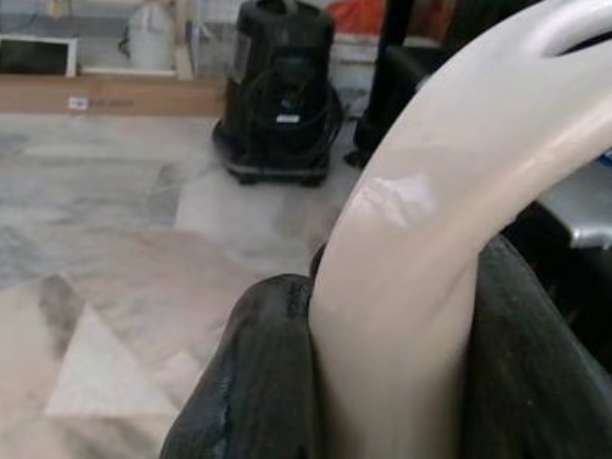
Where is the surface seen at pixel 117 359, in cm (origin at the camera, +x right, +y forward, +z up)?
(-31.6, 99.6, -21.9)

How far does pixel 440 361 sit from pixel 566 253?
0.719 metres

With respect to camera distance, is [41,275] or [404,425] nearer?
[404,425]

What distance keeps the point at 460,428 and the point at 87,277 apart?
115.7 cm

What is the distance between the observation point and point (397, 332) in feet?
0.214

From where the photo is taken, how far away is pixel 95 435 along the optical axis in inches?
34.67

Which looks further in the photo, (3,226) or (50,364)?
(3,226)

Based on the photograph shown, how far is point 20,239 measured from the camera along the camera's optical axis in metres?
1.201

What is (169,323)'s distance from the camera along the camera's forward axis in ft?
3.535

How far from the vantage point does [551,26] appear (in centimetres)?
6.9

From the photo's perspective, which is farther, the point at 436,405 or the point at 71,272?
the point at 71,272

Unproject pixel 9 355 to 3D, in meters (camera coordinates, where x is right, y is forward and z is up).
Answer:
(-0.490, 0.971, -0.208)

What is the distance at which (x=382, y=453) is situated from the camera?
0.245 ft

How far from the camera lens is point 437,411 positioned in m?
0.072

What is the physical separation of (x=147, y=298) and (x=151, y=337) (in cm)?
10.1

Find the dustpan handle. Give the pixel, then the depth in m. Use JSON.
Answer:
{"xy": [427, 245], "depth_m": 0.061}

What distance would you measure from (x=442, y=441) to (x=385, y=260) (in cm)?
2.7

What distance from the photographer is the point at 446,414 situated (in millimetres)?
73
